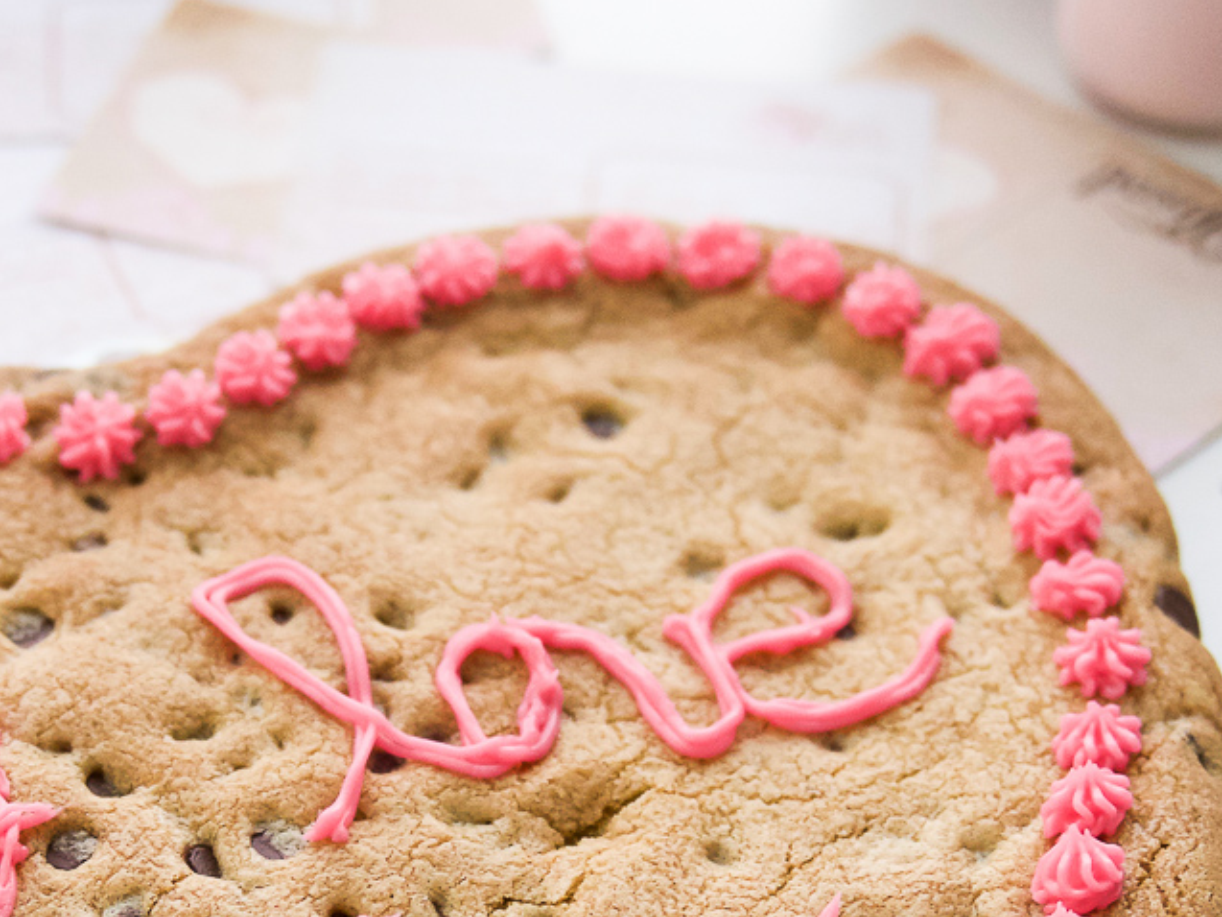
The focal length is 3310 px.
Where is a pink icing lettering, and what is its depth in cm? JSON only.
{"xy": [547, 681], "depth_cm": 53.9}
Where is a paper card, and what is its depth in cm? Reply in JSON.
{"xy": [459, 146], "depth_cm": 66.5}
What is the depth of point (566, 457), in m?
0.57
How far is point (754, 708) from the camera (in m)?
0.54
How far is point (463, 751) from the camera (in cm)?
53.2
